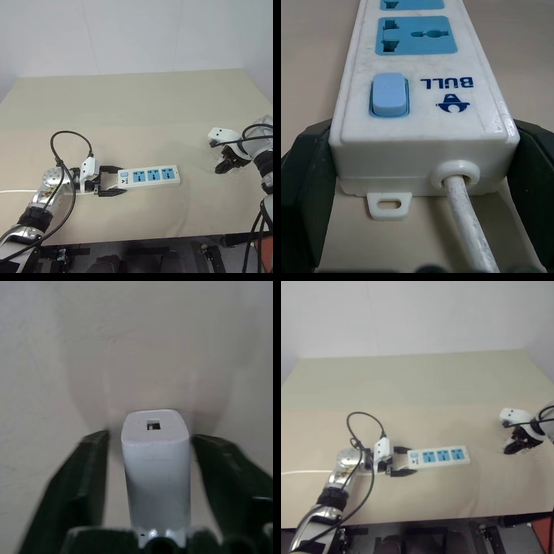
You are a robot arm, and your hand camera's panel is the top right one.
Guess how far the pale blue switch at (x=389, y=93) is from the lens. I need it in inches. Roughly is fine.
3

Am I right that the pale blue switch at (x=389, y=93) is wider than 1 inch?
Nope

